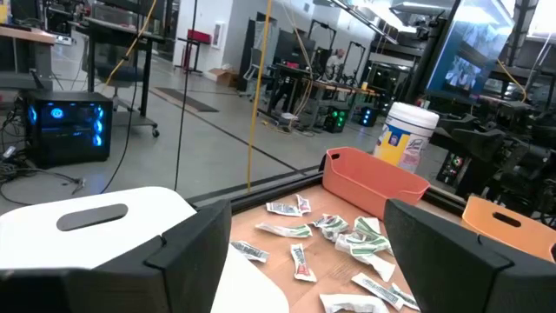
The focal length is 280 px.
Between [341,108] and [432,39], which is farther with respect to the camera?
[341,108]

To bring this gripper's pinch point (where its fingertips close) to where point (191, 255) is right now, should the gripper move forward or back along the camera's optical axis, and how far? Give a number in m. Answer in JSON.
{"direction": "back", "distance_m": 0.038}

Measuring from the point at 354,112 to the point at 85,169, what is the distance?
4404 mm

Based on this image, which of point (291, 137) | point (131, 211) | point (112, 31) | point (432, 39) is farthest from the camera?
point (291, 137)

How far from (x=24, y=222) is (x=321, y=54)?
183.13 inches

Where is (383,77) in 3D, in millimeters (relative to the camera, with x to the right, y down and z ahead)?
(1715, -1357, 4659)

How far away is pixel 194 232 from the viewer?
3.01 inches

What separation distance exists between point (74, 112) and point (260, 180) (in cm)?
138.2

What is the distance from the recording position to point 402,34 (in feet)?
15.056

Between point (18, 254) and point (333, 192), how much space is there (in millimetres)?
480

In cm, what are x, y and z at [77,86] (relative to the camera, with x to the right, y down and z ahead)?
(-201.1, -72.5, 276.4)

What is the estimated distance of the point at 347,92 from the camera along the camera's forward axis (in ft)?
14.521

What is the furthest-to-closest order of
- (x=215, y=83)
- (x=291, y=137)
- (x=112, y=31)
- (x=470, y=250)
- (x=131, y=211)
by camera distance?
(x=215, y=83) → (x=291, y=137) → (x=112, y=31) → (x=131, y=211) → (x=470, y=250)

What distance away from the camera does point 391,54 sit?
15.664ft

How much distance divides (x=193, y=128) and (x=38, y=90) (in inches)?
58.99

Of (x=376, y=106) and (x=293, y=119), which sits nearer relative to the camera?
(x=293, y=119)

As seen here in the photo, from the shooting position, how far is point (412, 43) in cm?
456.0

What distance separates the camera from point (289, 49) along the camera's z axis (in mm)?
4219

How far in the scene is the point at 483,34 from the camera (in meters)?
1.133

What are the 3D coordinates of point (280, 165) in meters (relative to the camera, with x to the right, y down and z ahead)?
(-0.002, 0.060, 2.797)

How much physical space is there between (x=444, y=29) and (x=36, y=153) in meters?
2.271

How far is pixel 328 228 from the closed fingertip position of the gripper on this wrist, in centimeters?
34.6

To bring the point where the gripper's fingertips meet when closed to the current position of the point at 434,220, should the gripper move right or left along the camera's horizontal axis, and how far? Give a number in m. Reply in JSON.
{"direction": "right", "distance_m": 0.036}

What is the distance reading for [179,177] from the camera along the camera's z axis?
207.1 cm

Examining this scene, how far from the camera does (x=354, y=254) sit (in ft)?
1.233

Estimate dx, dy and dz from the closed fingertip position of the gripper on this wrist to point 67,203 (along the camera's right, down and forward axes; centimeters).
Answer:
(-19.3, 1.8, 12.9)

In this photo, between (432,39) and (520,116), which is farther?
(432,39)
